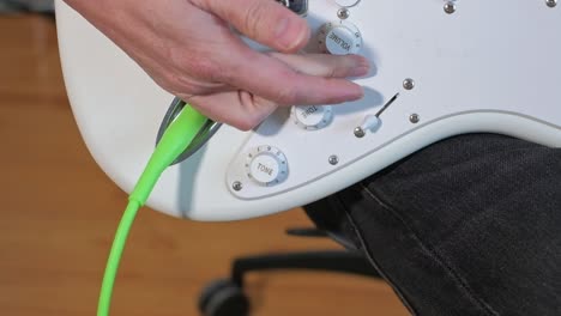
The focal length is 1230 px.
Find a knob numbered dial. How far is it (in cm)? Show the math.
Location: (339, 38)
Edge pixels: (319, 36), (361, 40)
Apparent span = √((361 - 319)² + (40 - 36)²) = 42 px
Real span ≈ 2.6 cm
Distance from the camera = focal length · real span / apparent span = 1230 · 2.6 / 42 = 76.1 cm
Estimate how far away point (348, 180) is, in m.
0.79
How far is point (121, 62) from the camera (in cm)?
83.1
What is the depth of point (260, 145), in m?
0.80
